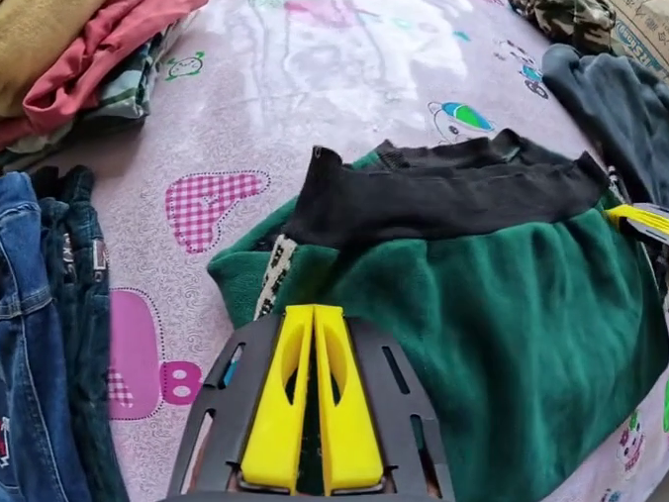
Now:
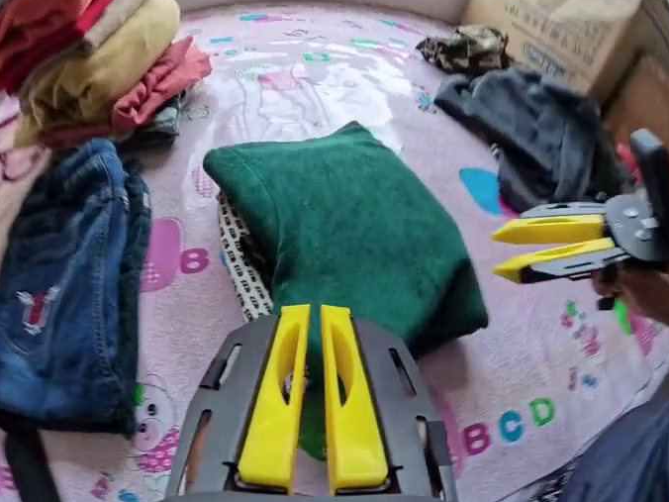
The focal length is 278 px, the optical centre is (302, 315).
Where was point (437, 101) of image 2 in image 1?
[547, 80]
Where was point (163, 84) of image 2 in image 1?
[117, 33]
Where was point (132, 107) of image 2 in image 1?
[58, 88]
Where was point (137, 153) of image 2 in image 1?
[90, 149]
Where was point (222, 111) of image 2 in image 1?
[225, 60]
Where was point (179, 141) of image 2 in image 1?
[152, 121]
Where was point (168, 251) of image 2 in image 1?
[143, 358]
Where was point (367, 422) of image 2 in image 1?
moved
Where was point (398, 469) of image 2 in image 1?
on the gripper
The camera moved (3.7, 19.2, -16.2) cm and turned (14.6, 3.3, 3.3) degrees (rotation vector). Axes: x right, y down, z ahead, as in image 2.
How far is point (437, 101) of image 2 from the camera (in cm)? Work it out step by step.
Match in image 1: (547, 80)
Lens distortion: too large to triangulate
Estimated depth: about 53.1 cm
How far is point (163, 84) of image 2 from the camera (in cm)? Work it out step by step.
Match in image 1: (117, 33)
Lens distortion: too large to triangulate
Estimated depth: about 37.5 cm
